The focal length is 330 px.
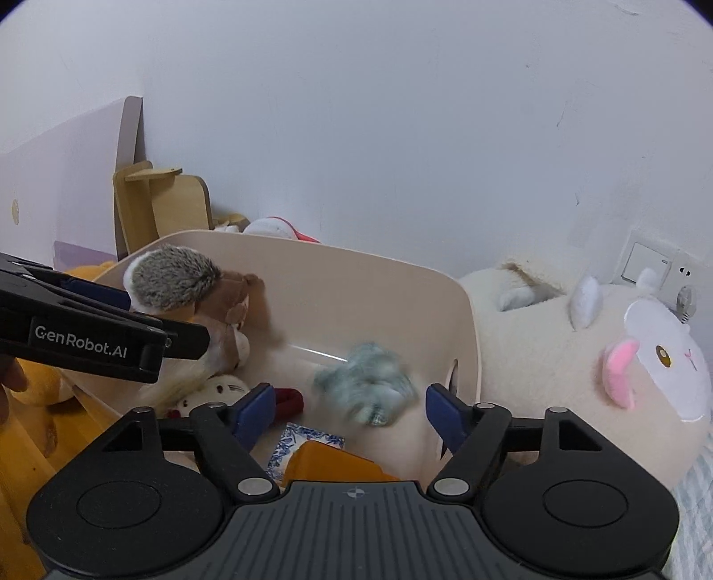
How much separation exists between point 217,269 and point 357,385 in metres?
0.17

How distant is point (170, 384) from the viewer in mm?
215

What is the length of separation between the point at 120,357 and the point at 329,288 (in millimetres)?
229

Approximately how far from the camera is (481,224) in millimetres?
406

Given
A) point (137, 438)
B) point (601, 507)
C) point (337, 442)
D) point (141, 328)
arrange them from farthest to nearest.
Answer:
point (337, 442) → point (141, 328) → point (137, 438) → point (601, 507)

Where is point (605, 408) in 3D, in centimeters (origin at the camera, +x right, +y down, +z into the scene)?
(15.3, 6.5, 15.1)

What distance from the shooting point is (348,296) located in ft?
1.01

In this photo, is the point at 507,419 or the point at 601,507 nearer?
the point at 601,507

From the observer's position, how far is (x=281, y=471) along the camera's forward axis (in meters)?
0.20

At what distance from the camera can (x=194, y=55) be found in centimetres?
37.0

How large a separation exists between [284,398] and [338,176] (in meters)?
0.31

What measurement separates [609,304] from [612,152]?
0.26 m

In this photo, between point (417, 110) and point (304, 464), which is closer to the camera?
point (304, 464)

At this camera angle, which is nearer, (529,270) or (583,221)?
(529,270)

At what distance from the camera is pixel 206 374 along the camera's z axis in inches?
9.46

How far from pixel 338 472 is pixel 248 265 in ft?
0.73

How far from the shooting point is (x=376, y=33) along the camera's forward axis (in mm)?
309

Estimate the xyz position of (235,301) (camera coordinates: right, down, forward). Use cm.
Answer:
(-11.2, -0.2, 28.8)

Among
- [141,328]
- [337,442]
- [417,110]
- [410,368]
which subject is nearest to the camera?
[141,328]

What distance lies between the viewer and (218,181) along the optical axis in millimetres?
484

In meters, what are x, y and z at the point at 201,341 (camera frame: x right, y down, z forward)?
(-0.081, 0.020, 0.156)

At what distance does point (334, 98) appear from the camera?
37.3cm

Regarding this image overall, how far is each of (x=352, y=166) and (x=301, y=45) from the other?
19.5 cm
